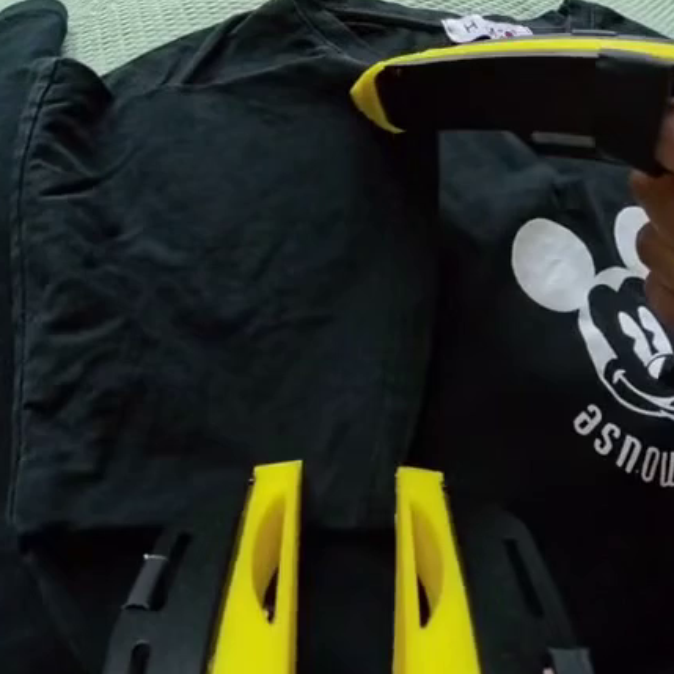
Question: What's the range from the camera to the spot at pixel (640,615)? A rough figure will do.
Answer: The spot at pixel (640,615) has a depth from the camera of 8 inches.

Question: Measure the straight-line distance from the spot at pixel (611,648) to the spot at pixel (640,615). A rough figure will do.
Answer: Straight-line distance, the spot at pixel (611,648) to the spot at pixel (640,615): 1 inch.

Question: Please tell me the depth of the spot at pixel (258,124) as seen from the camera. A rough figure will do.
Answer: The picture puts the spot at pixel (258,124) at a depth of 11 inches.

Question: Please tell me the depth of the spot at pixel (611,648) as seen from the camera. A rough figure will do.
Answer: In camera coordinates, the spot at pixel (611,648) has a depth of 8 inches.

